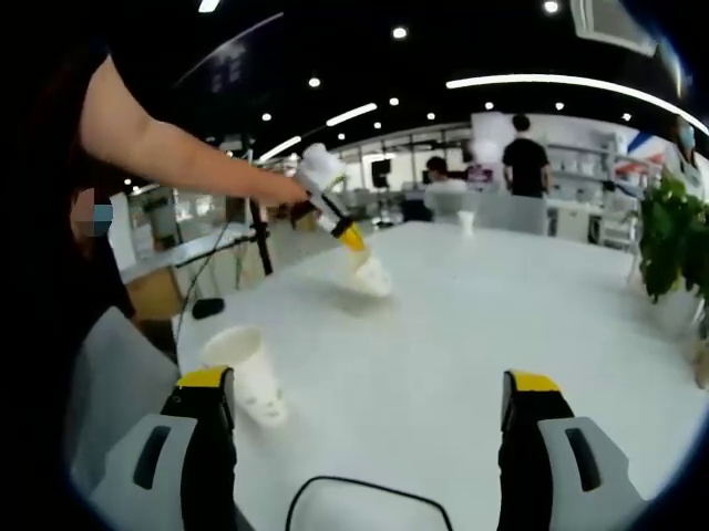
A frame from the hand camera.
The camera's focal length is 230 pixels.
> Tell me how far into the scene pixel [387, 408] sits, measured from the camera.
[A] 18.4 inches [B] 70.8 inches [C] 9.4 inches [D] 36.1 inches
[C] 9.4 inches
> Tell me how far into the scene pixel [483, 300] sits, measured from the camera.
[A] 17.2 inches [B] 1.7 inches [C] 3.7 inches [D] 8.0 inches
[A] 17.2 inches
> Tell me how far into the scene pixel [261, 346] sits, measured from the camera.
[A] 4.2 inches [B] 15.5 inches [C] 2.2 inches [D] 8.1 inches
[D] 8.1 inches
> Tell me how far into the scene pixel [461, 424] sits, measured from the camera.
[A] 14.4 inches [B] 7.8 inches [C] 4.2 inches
[B] 7.8 inches
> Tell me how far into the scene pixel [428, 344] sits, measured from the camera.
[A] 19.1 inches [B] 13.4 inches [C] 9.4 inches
[B] 13.4 inches
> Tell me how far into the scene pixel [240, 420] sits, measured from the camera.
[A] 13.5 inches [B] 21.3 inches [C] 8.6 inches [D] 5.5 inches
[C] 8.6 inches
